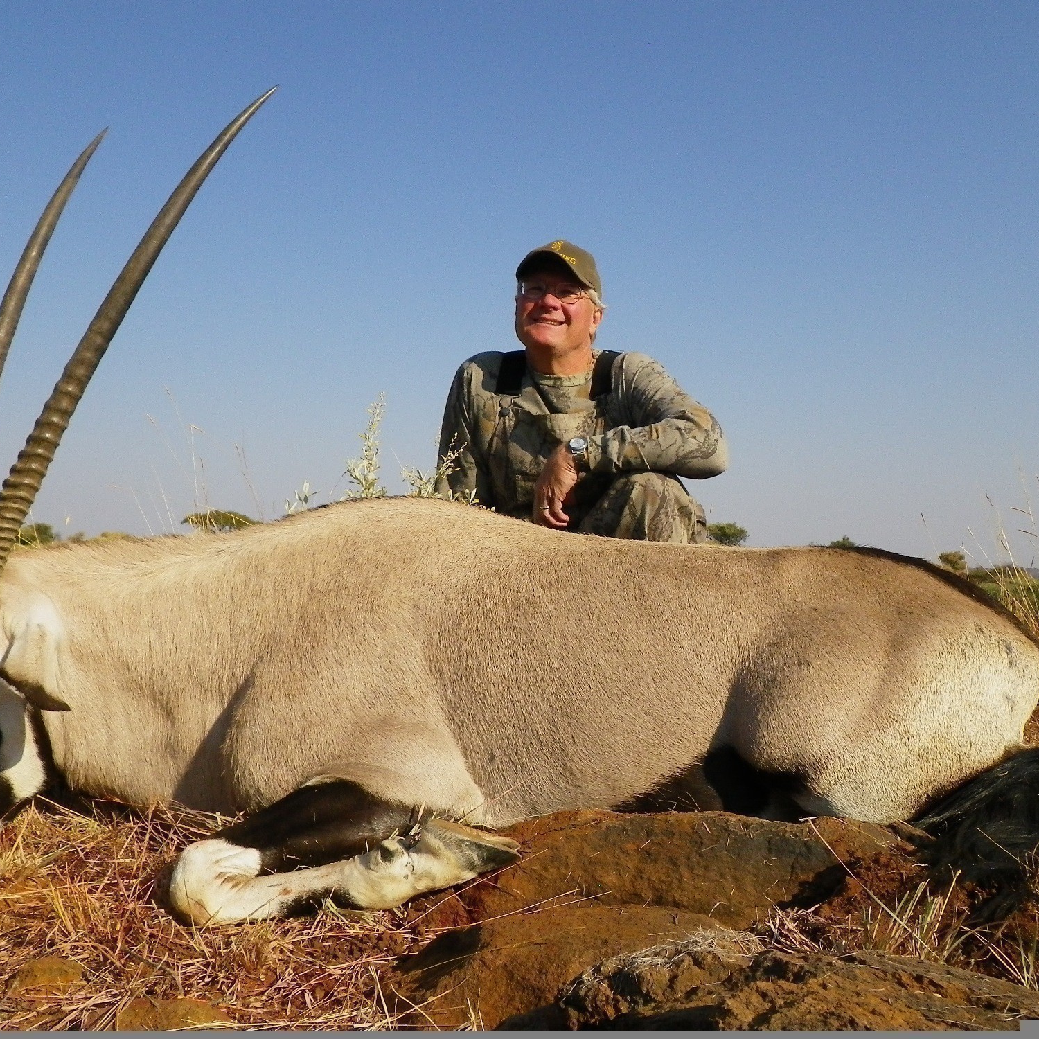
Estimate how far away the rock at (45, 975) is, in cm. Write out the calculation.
Edges: (9, 981), (83, 975)
Real span ≈ 20.4 cm
Apparent span = √((83 − 9)² + (981 − 975)²) = 74 px
Focal length ≈ 1050 px
Depth = focal length × real span ÷ apparent span = 1050 × 20.4 ÷ 74 = 289.5 cm
